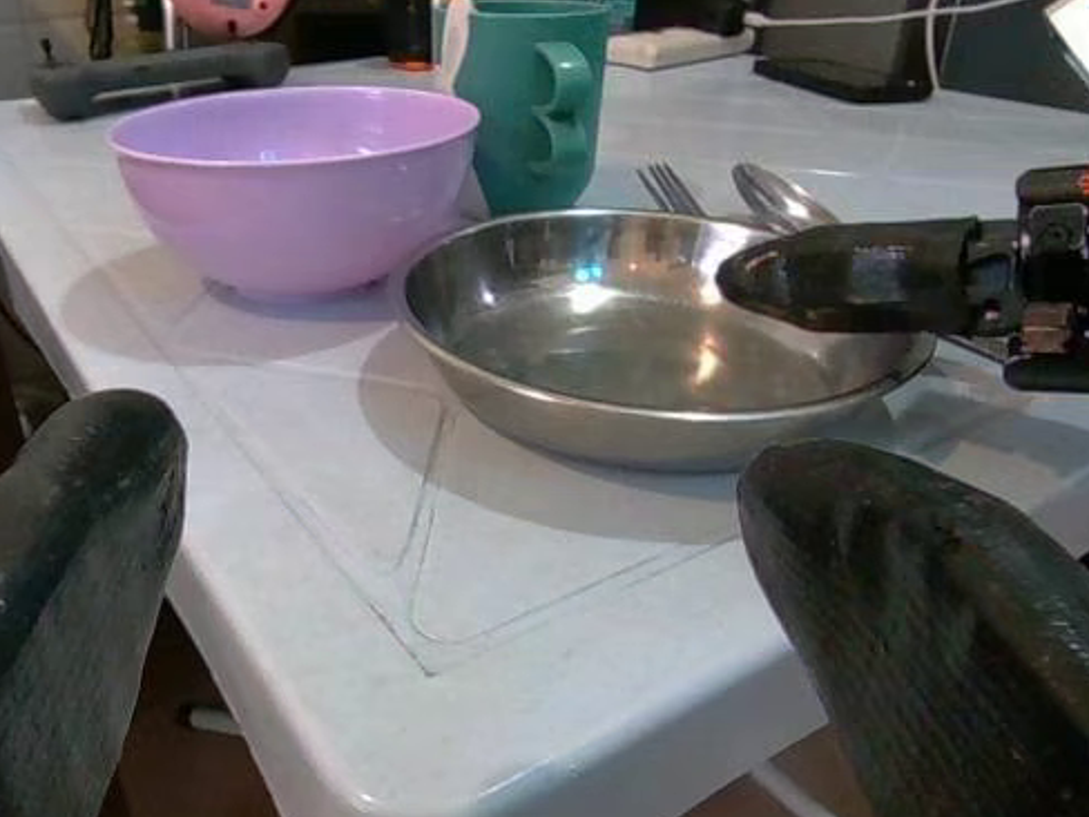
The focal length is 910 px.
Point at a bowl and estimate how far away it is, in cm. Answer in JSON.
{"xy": [304, 190], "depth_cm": 29.6}
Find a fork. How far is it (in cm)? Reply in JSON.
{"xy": [661, 179], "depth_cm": 40.7}
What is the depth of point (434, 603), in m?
0.207
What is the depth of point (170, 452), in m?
0.095
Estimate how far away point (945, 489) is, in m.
0.078
